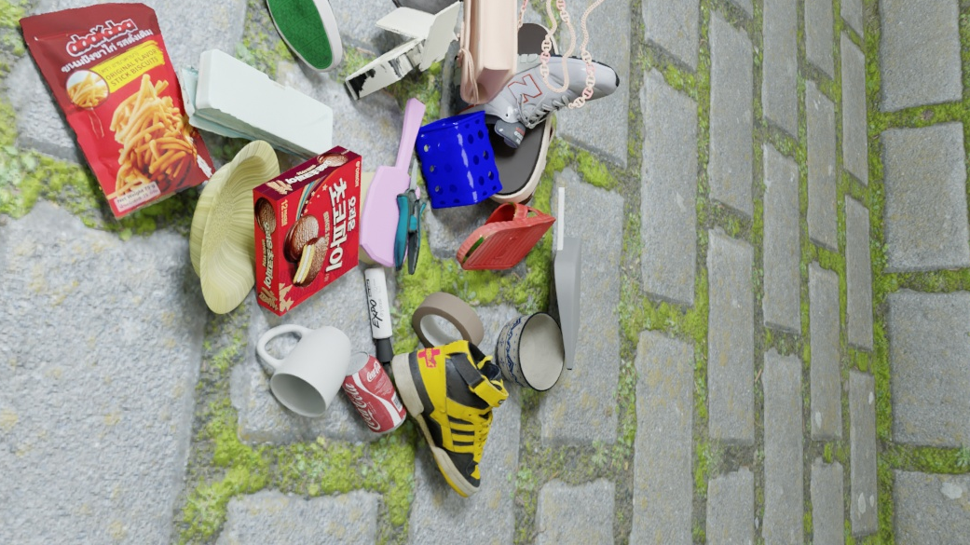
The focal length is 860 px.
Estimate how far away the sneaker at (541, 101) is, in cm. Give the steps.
Opposite edges: (494, 131), (609, 66)
True size parallel to the image plane ≈ 18.5 cm
Apparent size = √((609 − 494)² + (131 − 66)²) = 132 px
Depth = focal length × true size / apparent size = 860 × 18.5 / 132 = 120.5 cm
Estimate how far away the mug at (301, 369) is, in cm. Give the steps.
Opposite edges: (256, 351), (351, 351)
True size parallel to the image plane ≈ 10.8 cm
Apparent size = 351 − 256 = 95 px
Depth = focal length × true size / apparent size = 860 × 10.8 / 95 = 97.8 cm
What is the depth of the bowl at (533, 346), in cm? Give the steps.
Opposite edges: (537, 312), (537, 390)
True size parallel to the image plane ≈ 11.7 cm
Apparent size = 390 − 312 = 78 px
Depth = focal length × true size / apparent size = 860 × 11.7 / 78 = 129.0 cm
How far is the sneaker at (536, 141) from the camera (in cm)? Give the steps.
Opposite edges: (543, 26), (500, 203)
True size parallel to the image plane ≈ 27.7 cm
Apparent size = √((543 − 500)² + (203 − 26)²) = 182 px
Depth = focal length × true size / apparent size = 860 × 27.7 / 182 = 130.9 cm
